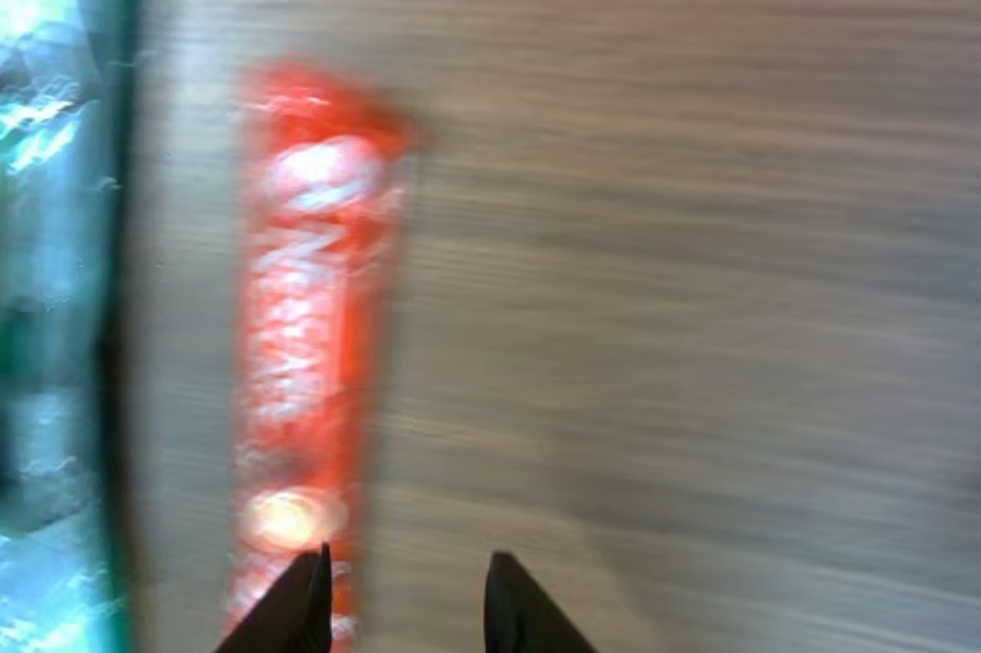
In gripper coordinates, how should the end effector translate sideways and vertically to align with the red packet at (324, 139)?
Left 0.7 inches / up 2.2 inches
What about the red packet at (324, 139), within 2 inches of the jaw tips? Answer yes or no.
No
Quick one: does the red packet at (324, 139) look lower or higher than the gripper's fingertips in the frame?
Higher
